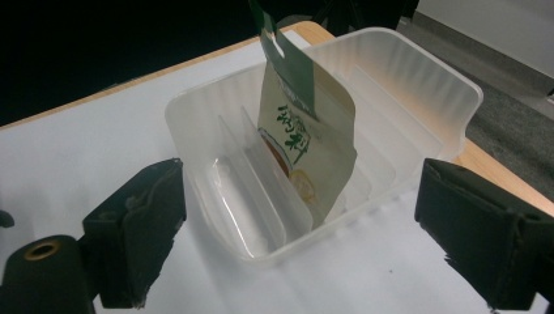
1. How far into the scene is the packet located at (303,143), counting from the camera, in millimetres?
Roughly 207 mm from the viewpoint.
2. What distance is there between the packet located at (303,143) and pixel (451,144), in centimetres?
Somewhere around 14.3 cm.
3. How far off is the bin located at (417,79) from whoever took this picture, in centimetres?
Estimated at 27.3 cm.
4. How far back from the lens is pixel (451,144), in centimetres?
Roughly 25.1 cm.
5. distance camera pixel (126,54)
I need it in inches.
Estimated at 31.6 in.
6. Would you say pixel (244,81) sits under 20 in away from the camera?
yep
